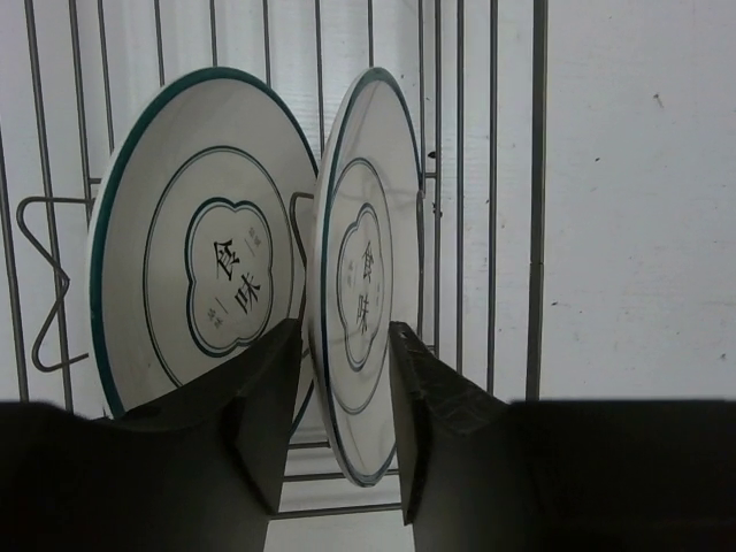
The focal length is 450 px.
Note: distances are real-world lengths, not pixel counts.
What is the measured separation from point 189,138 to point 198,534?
13.8 cm

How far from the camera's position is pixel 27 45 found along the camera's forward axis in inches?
10.54

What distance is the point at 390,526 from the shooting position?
0.326 m

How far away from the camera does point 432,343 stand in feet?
1.024

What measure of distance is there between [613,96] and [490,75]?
8.9cm

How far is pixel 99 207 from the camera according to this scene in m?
0.123

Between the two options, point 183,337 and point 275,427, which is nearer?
point 275,427

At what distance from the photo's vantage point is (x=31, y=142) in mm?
274

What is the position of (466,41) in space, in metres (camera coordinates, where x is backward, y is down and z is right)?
(-0.292, -0.155, 0.070)

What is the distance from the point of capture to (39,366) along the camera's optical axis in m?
0.284

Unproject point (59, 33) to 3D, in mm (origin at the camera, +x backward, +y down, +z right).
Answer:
(-268, -148, -180)

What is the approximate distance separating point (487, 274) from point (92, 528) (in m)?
0.292

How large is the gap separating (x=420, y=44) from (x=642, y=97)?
0.160 m

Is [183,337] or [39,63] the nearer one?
[183,337]

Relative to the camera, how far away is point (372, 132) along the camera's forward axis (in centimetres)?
19.7

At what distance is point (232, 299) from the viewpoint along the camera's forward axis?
21.0 cm

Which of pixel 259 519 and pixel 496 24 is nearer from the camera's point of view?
pixel 259 519

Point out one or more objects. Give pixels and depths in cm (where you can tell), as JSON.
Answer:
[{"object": "grey-rimmed white round plate", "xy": [362, 265], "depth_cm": 20.4}, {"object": "dark wire dish rack", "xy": [537, 230]}]
